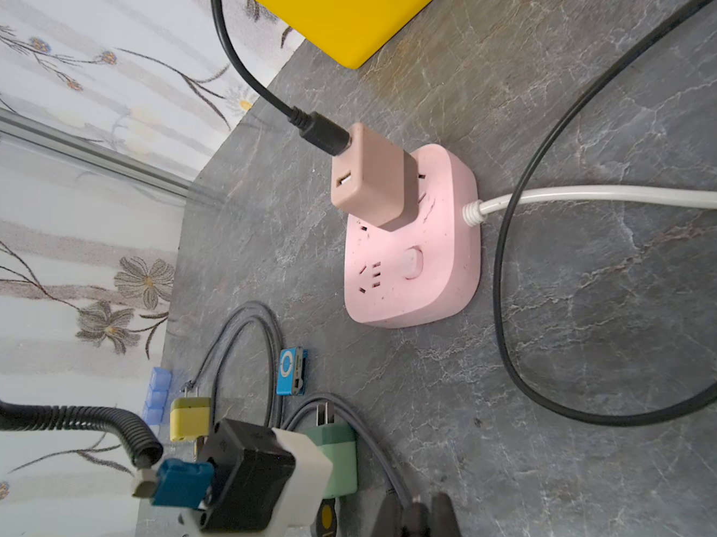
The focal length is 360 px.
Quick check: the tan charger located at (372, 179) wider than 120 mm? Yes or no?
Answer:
no
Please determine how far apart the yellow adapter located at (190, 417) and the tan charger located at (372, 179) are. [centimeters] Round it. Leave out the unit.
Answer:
41
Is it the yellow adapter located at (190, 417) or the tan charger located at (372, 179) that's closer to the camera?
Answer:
tan charger
